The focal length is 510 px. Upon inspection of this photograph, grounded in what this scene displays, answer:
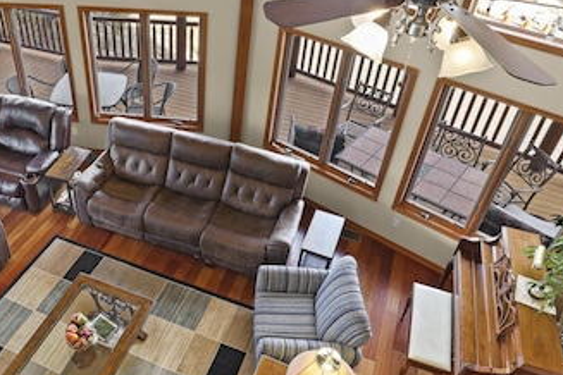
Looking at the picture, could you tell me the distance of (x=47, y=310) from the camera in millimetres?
4879

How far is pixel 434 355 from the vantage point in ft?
14.9

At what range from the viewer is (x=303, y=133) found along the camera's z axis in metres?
6.59

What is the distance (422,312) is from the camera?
15.9ft

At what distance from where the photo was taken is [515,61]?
6.58 feet

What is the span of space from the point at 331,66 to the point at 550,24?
3873mm

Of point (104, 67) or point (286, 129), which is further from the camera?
point (104, 67)

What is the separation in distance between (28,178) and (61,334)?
2.37 metres

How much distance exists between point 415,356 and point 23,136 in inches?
199

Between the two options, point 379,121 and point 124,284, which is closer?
point 124,284

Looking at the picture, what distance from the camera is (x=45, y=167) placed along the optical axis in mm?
5857

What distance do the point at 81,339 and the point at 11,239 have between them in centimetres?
224

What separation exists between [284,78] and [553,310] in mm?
3393

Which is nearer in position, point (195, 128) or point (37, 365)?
point (37, 365)

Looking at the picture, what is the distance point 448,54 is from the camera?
2.27 m

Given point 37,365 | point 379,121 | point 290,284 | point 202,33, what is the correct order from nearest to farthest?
point 37,365, point 290,284, point 202,33, point 379,121

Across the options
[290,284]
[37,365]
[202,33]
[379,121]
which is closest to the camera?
[37,365]

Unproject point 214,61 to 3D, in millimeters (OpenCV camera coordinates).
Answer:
(-834, -1529, 6109)

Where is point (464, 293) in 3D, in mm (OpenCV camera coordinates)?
(1489, 893, 4852)

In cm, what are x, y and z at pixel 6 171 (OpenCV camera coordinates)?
(-346, -20, 591)

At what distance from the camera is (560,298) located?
465 centimetres

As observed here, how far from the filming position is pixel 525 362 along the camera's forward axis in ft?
13.4

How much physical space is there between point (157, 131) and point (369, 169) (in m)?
2.50
